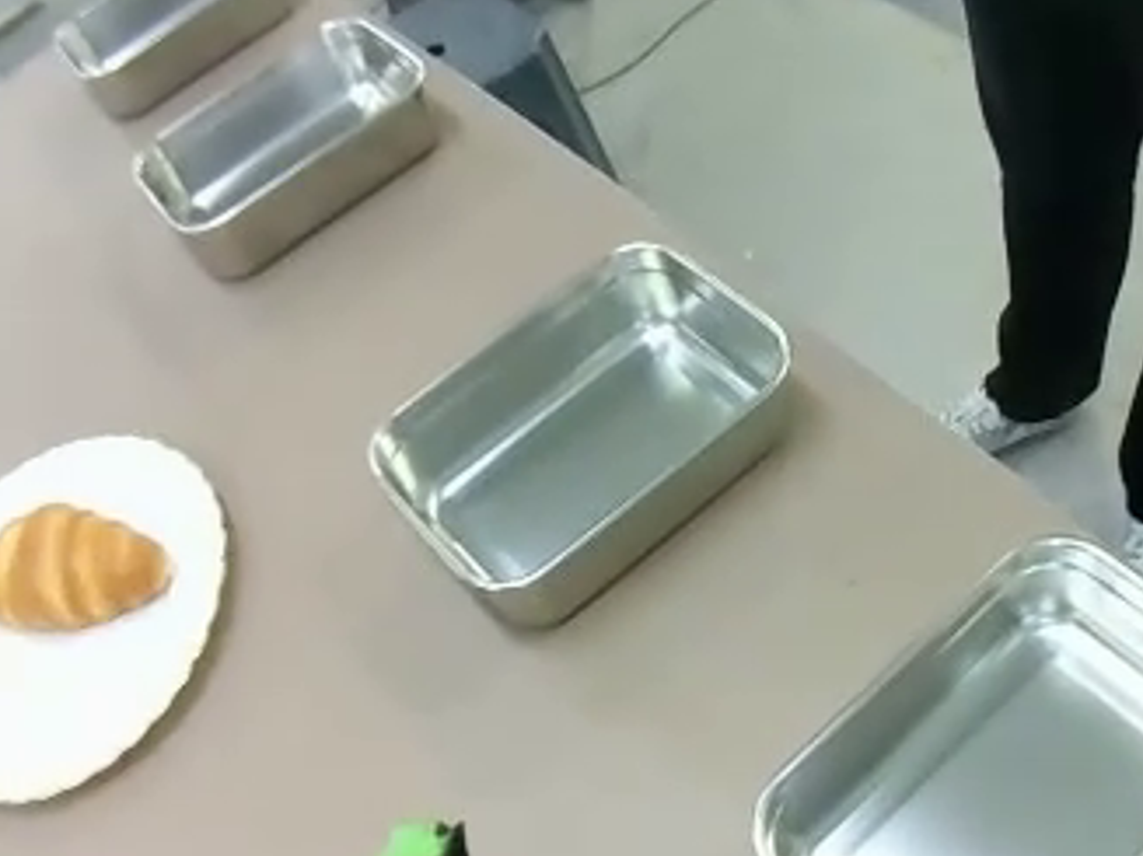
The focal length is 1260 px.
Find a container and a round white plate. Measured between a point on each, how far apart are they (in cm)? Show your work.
Container: pixel (616, 414), depth ≈ 63.4 cm
Round white plate: pixel (19, 714), depth ≈ 57.6 cm
Gap in the image plane ≈ 35.1 cm
Depth gap = 63.4 - 57.6 = 5.8 cm
Distance = √(gap in the image plane² + depth gap²) = √(35.1² + 5.8²) = 35.6 cm
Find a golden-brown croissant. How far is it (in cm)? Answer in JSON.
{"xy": [64, 571], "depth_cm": 59.6}
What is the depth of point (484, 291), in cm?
70.0
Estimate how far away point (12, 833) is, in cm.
54.7
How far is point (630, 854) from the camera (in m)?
0.507
